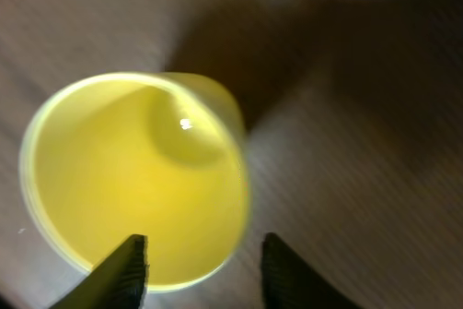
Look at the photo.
How far forward along the gripper's pointing direction does the yellow cup sit relative to the gripper's fingertips? Answer: 74mm
Lining up with the yellow cup — what's the left/right and up/down move for the gripper? Answer: left 27mm, up 10mm
